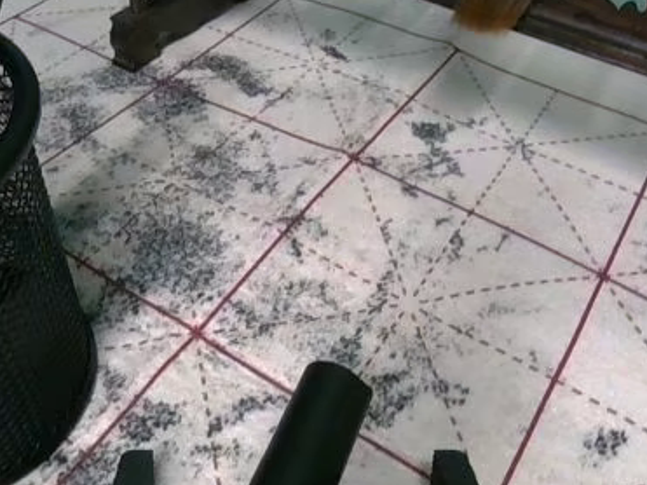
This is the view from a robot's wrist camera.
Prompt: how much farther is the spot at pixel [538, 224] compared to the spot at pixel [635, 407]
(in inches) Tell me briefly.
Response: The spot at pixel [538, 224] is farther by 2.0 inches.

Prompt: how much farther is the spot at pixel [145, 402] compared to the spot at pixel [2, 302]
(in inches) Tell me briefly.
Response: The spot at pixel [145, 402] is farther by 2.0 inches.

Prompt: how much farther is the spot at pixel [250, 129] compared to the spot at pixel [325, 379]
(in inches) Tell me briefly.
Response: The spot at pixel [250, 129] is farther by 3.7 inches.

